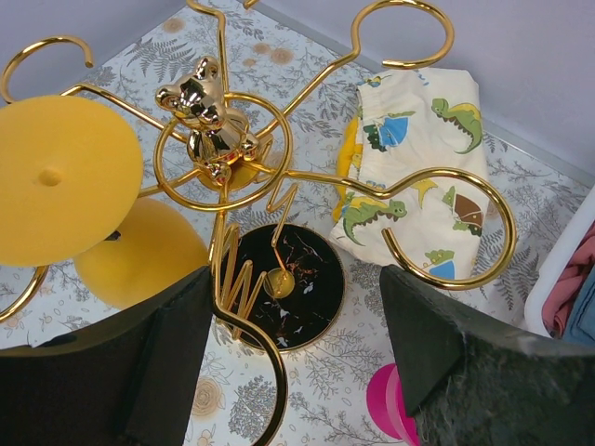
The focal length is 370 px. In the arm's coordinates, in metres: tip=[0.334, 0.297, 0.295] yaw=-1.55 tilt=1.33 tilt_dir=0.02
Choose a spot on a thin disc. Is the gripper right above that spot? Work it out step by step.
Thin disc: at (71, 155)
Spot straight below the gripper: (306, 357)
Gap right in the picture ≈ -0.093 m
Gap up in the picture ≈ 0.043 m
Picture right, in the arm's axes = (cos(yaw), sin(yaw)) = (cos(-1.55), sin(-1.55)) = (0.021, -1.000)
Picture up, in the arm's axes = (-sin(yaw), cos(yaw)) = (1.000, 0.021)
Move = gap right × picture right + gap up × picture up = -0.093 × (0.021, -1.000) + 0.043 × (1.000, 0.021) = (0.041, 0.094) m
Target = tip + move = (0.334, 0.297) + (0.041, 0.094) = (0.375, 0.391) m
Distance to move = √(0.041² + 0.094²) = 0.103 m
Lined up (within 0.02 m)? 0.103 ≥ 0.02, so no
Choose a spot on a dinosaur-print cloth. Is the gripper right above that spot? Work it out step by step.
Dinosaur-print cloth: at (418, 118)
Spot straight below the gripper: (306, 357)
Gap right in the picture ≈ 0.148 m
Gap up in the picture ≈ 0.287 m
Picture right, in the arm's axes = (cos(yaw), sin(yaw)) = (cos(-1.55), sin(-1.55)) = (0.021, -1.000)
Picture up, in the arm's axes = (-sin(yaw), cos(yaw)) = (1.000, 0.021)
Move = gap right × picture right + gap up × picture up = 0.148 × (0.021, -1.000) + 0.287 × (1.000, 0.021) = (0.290, -0.142) m
Target = tip + move = (0.334, 0.297) + (0.290, -0.142) = (0.624, 0.155) m
Distance to move = √(0.290² + (-0.142)²) = 0.323 m
Lined up (within 0.02 m)? 0.323 ≥ 0.02, so no
